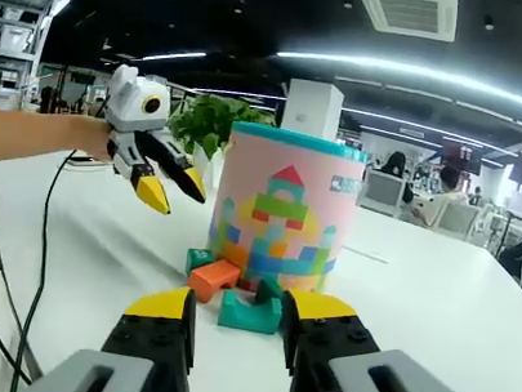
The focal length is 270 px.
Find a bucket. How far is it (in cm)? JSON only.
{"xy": [289, 183], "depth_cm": 29.6}
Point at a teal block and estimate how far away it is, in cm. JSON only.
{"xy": [263, 317], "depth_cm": 23.9}
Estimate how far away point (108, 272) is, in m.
0.282
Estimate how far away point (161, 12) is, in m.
3.764
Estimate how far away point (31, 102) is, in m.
1.813
